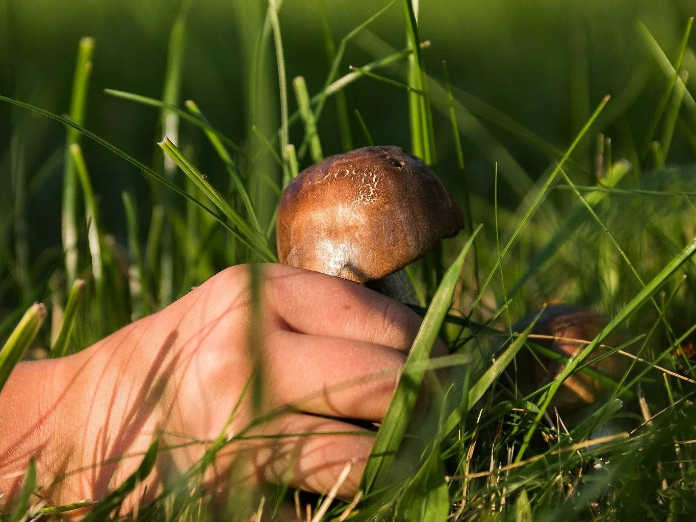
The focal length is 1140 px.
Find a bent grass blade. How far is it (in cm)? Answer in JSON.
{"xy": [411, 379], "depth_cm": 30.2}
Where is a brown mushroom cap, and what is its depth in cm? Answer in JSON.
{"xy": [363, 214], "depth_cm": 33.4}
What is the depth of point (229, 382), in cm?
31.3
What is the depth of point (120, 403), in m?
0.340
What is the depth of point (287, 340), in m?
0.315
